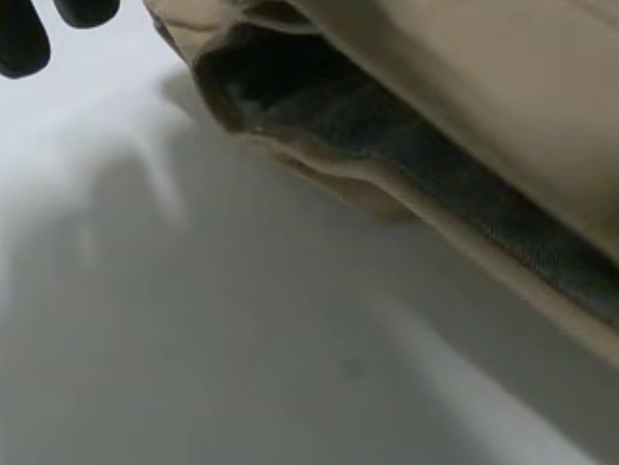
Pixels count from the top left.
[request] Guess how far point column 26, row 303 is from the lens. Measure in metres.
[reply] I'd estimate 0.305 m.
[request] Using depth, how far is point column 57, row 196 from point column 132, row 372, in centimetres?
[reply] Best guess: 11.6 cm.
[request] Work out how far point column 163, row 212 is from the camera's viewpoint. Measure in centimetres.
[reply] Point column 163, row 212 sits about 33.5 cm away.
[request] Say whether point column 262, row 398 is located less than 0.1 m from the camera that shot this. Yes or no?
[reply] No.
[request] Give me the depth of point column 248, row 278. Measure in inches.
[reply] 11.8 in.
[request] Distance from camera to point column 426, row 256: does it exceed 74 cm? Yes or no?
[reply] No.
